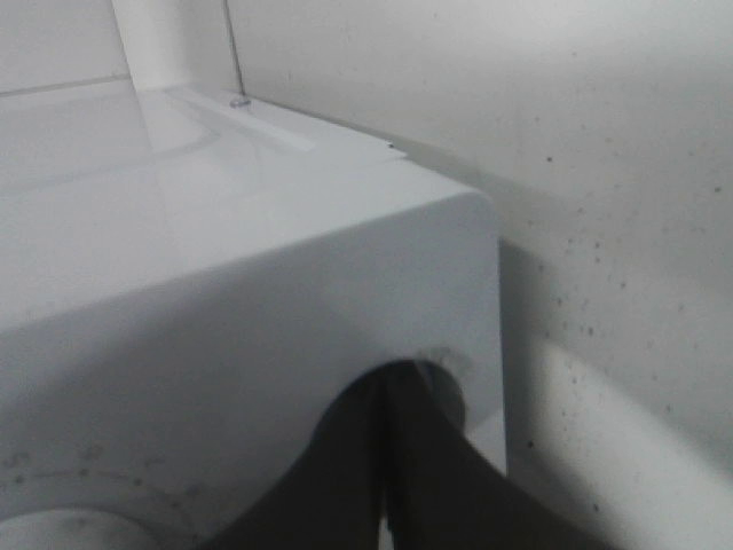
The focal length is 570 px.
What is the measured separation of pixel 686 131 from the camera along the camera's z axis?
0.090 meters

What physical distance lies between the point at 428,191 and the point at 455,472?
0.054 meters

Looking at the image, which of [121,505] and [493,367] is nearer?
[121,505]

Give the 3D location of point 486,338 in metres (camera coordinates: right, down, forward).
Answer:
(0.023, 0.017, 0.113)

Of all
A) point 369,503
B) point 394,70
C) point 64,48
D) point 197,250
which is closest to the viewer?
point 369,503

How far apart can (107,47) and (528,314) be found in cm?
71.0

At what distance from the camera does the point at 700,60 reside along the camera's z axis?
0.086m

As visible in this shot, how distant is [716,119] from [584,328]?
1.92 inches

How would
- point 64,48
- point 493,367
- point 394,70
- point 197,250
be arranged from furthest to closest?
point 64,48 > point 394,70 > point 493,367 > point 197,250

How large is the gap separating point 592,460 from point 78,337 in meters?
0.104

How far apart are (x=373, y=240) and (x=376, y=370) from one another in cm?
2.6

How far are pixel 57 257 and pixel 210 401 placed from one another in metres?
0.036

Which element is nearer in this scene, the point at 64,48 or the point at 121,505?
the point at 121,505

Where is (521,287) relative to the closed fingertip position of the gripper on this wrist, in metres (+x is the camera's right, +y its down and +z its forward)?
(0.036, -0.023, 0.014)

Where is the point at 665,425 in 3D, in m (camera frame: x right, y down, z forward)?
(0.054, 0.031, 0.104)

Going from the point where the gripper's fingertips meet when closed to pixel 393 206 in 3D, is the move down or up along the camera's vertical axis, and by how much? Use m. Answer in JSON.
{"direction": "up", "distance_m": 0.040}

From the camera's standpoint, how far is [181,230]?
0.344 feet

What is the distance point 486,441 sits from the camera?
0.400 ft

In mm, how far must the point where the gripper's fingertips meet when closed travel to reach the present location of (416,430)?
33

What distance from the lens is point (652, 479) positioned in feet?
0.360

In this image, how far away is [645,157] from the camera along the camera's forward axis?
98 mm

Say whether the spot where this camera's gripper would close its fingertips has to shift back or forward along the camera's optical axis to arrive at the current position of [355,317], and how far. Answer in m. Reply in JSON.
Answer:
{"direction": "back", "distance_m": 0.021}

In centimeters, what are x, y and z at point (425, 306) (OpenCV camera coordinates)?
(1.1, 1.0, 10.5)

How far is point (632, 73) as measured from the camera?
9.7 centimetres

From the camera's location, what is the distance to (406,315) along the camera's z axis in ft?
0.340

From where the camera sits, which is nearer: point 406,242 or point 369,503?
point 369,503

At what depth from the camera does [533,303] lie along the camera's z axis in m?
0.132
